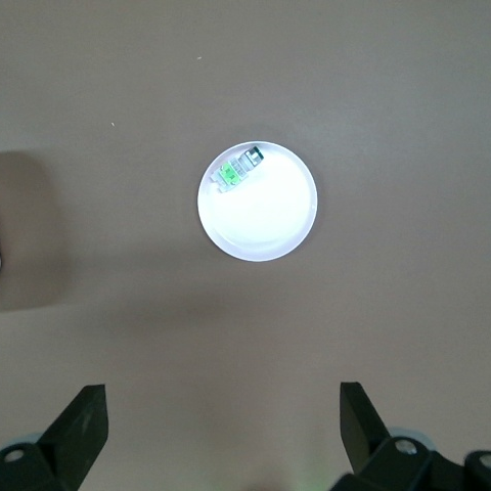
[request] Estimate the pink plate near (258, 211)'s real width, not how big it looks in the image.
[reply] 186 millimetres.
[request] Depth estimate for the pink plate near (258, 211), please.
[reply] 630 millimetres.
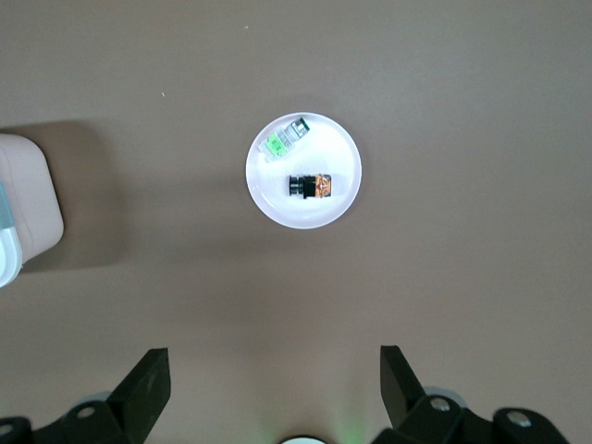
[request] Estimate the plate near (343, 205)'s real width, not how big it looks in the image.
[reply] 186 millimetres.
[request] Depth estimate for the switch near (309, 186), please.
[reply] 571 millimetres.
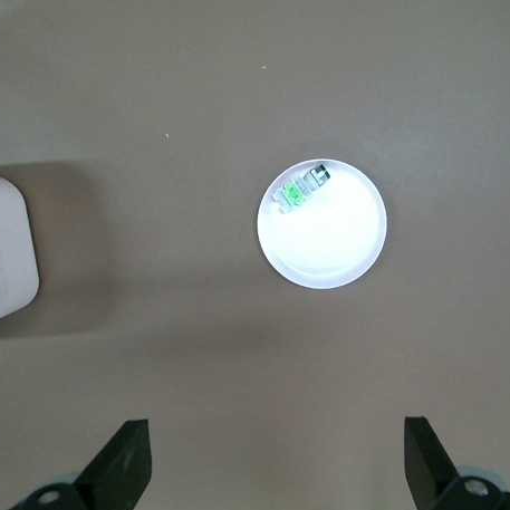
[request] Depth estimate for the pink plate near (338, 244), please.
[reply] 636 millimetres.
